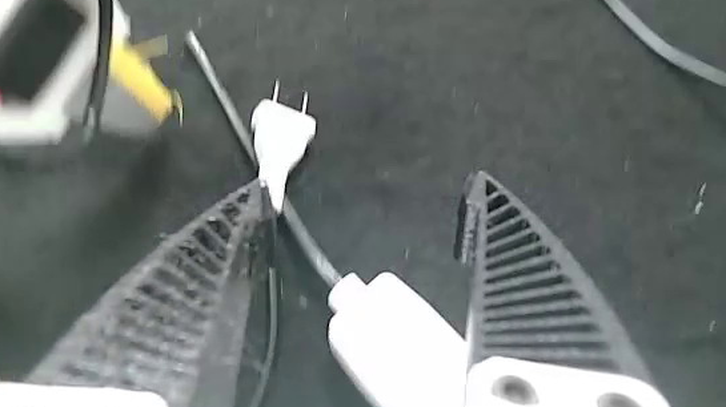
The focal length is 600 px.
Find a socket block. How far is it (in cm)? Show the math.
Position in the image: (398, 349)
Edges: (364, 393), (446, 322)
Span in the image = sqrt((446 - 364)**2 + (393 - 322)**2) = 108 px
True span ~ 3.3 cm
Depth = focal length * true span / span in the image = 600 * 3.3 / 108 = 18.3 cm
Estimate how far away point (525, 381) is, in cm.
7.7
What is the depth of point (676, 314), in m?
0.207
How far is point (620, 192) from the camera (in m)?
0.233
